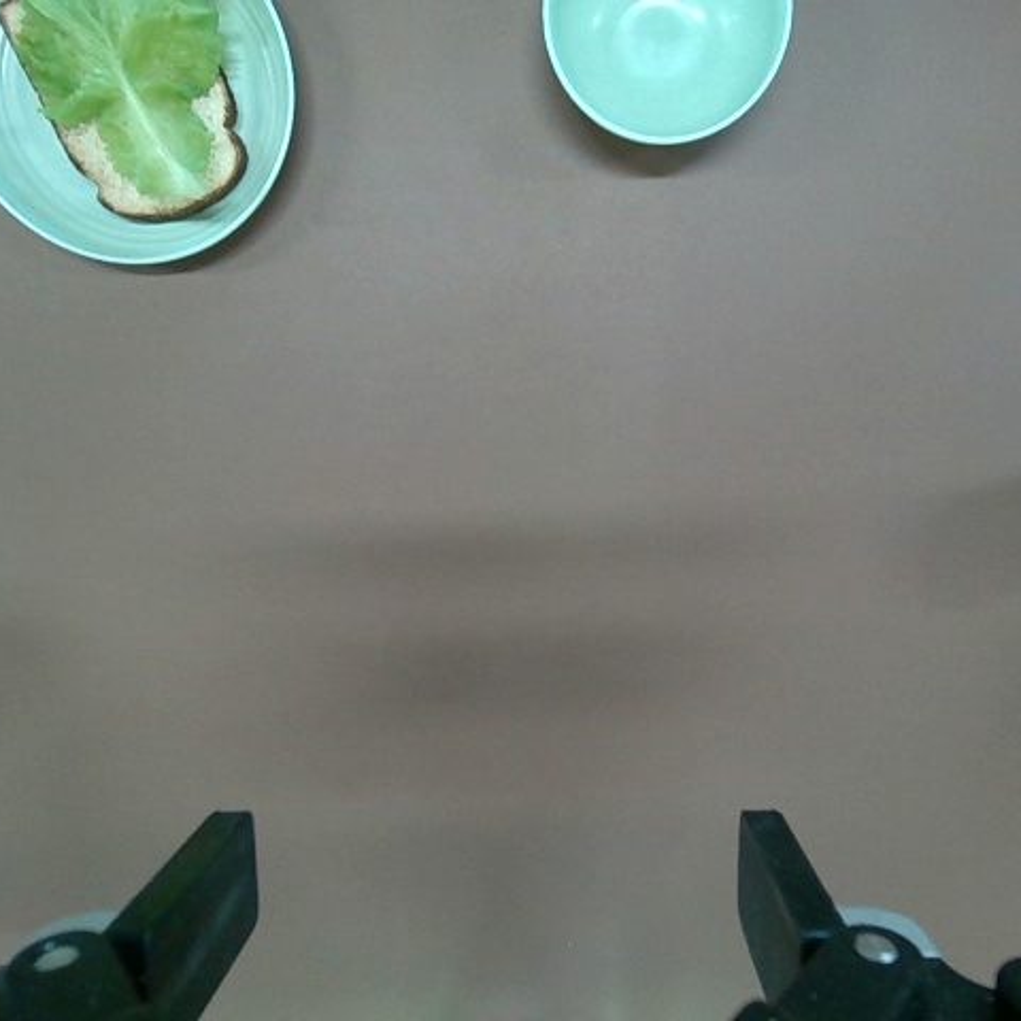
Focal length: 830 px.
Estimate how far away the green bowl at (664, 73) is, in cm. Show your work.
Real size ≈ 12.2 cm
Edges: (556, 72), (775, 72)
Apparent size = 775 - 556 = 219 px
Distance = focal length * real size / apparent size = 830 * 12.2 / 219 = 46.2 cm
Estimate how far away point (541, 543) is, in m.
0.55
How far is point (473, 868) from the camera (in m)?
0.60
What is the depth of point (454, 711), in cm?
57.5
